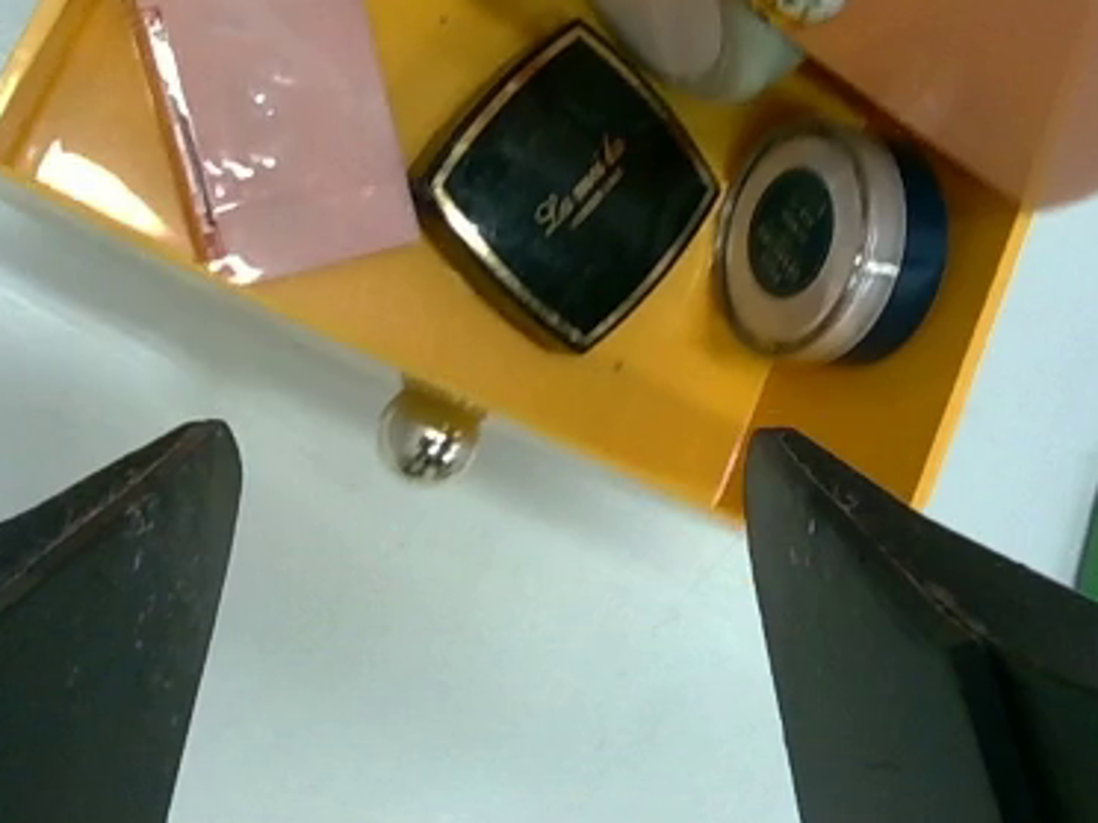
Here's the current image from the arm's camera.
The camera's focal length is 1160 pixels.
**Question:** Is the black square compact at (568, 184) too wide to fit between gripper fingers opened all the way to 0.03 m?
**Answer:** Yes

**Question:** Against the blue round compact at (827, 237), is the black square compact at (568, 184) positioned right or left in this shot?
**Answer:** left

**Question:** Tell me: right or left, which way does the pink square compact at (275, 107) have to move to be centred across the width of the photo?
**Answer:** right

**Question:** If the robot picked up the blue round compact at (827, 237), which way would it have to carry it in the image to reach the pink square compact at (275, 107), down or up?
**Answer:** up

